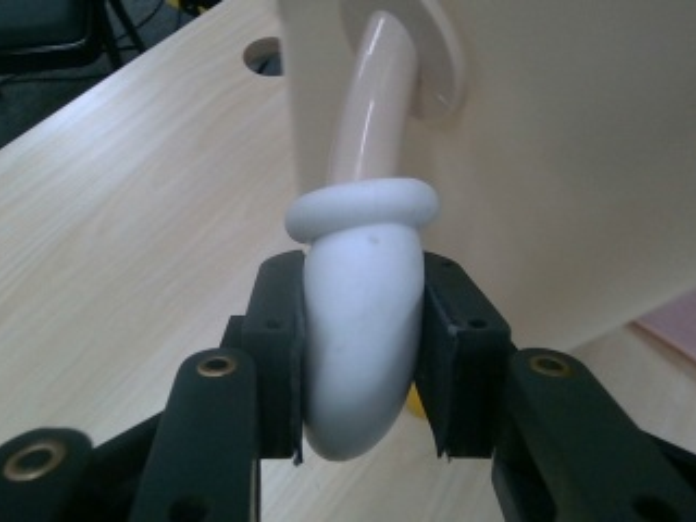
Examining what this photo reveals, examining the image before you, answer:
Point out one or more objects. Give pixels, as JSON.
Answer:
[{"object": "bin", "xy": [599, 153]}]

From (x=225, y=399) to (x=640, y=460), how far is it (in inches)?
2.00

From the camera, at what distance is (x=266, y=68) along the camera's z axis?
0.391m

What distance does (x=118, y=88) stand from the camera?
364mm

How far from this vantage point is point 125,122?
347mm

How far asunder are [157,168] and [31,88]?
3.952ft

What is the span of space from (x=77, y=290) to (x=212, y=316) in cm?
8.7

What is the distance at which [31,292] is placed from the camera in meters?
0.276

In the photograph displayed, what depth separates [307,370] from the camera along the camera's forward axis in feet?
0.273

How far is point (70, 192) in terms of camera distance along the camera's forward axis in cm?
31.3

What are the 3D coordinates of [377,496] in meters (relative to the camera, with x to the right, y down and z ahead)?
(0.015, 0.123, 0.247)

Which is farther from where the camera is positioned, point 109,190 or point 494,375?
point 109,190

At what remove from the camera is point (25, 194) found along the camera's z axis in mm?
308

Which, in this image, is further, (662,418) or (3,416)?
(662,418)

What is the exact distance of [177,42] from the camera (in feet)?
1.293

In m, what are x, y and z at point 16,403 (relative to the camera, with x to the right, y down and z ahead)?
(-0.184, 0.079, 0.245)

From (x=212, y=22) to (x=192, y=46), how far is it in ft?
0.115

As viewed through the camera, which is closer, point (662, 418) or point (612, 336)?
point (662, 418)
